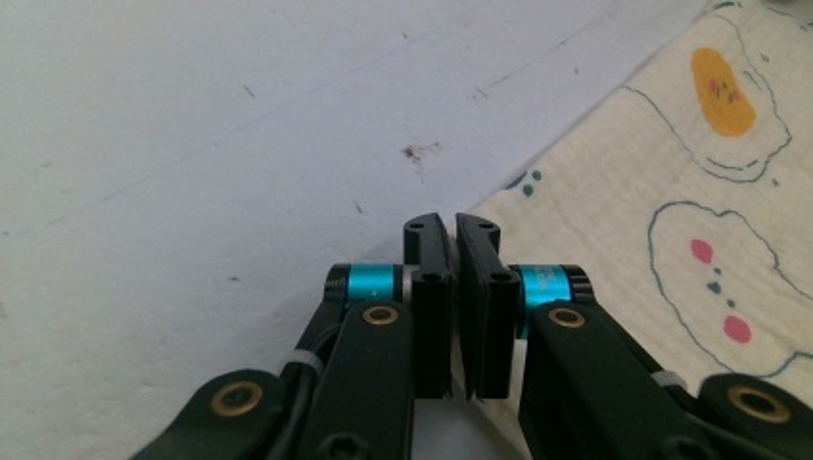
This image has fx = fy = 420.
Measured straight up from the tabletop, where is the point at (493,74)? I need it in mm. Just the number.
0
